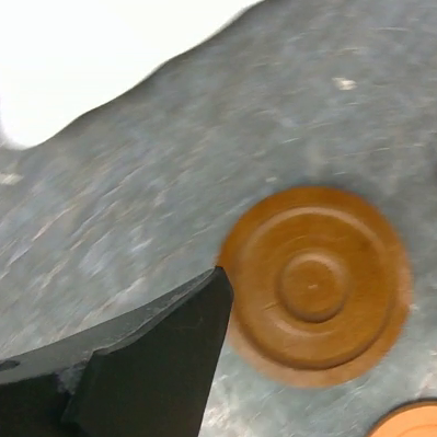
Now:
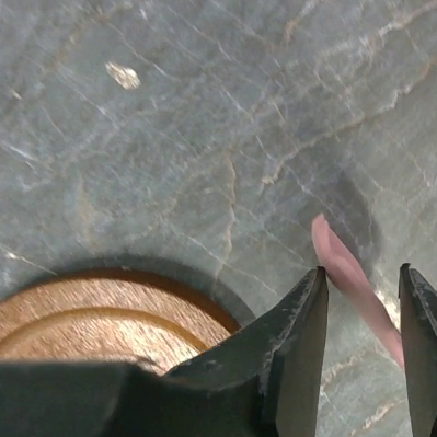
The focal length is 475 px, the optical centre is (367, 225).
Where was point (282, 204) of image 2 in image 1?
[427, 159]
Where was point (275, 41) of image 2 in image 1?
[428, 66]
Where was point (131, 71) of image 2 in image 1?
[348, 81]
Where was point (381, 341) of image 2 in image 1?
out of view
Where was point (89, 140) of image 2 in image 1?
[322, 117]
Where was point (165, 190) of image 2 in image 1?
[360, 147]
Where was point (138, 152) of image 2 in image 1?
[347, 125]
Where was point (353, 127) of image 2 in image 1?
out of view
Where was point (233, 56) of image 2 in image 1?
[405, 74]
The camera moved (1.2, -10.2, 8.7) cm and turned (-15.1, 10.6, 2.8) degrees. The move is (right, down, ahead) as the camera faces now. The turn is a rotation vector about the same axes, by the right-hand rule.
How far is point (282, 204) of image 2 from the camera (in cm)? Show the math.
Match in image 1: (427, 159)
Lens distortion: small
With the camera's turn undone = (427, 159) rotated by (15.1, -10.6, -2.8) degrees = (333, 23)
Disparity in y = 23 - 204 = -181 px
Pixels from centre = 23 - 225 = -202 px
Depth = (focal length × move down - pixels from centre × move ahead) / disparity = (475 × (-10.2) - (-202) × 8.7) / (-181) = (-4845 - (-1757.4)) / (-181) = -3087.6 / (-181) = 17.1 cm
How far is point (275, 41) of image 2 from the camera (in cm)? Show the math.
Match in image 1: (428, 66)
Lens distortion: small
With the camera's turn undone = (428, 66) rotated by (15.1, -10.6, -2.8) degrees = (329, -91)
Disparity in y = -91 - 41 = -132 px
Pixels from centre = -91 - 225 = -316 px
Depth = (focal length × move down - pixels from centre × move ahead) / disparity = (475 × (-10.2) - (-316) × 8.7) / (-132) = (-4845 - (-2749.2)) / (-132) = -2095.8 / (-132) = 15.9 cm
